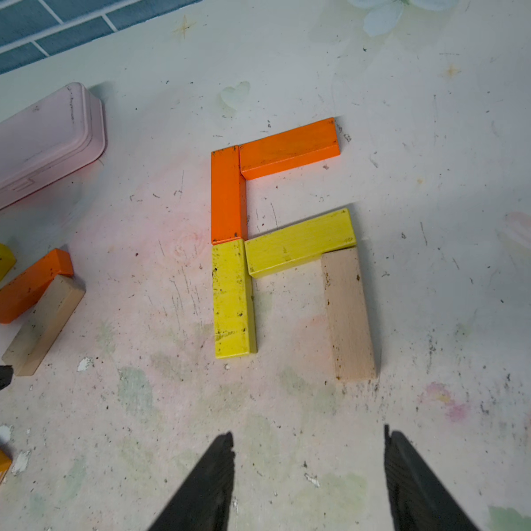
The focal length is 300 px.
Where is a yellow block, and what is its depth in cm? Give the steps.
Location: (293, 246)
Endpoints: (247, 261), (352, 226)
Size in pixels = sqrt((352 - 247)^2 + (261 - 226)^2) = 111 px
Real size: about 8.9 cm
Depth = focal length * real size / size in pixels = 300 * 8.9 / 111 = 24.1 cm
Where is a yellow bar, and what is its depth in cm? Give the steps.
Location: (231, 279)
Endpoints: (231, 241), (236, 355)
Size in pixels = sqrt((236 - 231)^2 + (355 - 241)^2) = 114 px
Real size: about 8.9 cm
Depth = focal length * real size / size in pixels = 300 * 8.9 / 114 = 23.4 cm
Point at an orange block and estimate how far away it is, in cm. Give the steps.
Location: (307, 144)
Endpoints: (240, 164), (337, 135)
Size in pixels = sqrt((337 - 240)^2 + (164 - 135)^2) = 101 px
Real size: about 9.0 cm
Depth = focal length * real size / size in pixels = 300 * 9.0 / 101 = 26.7 cm
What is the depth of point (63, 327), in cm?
29.7
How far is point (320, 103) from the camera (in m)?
0.288
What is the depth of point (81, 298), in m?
0.297
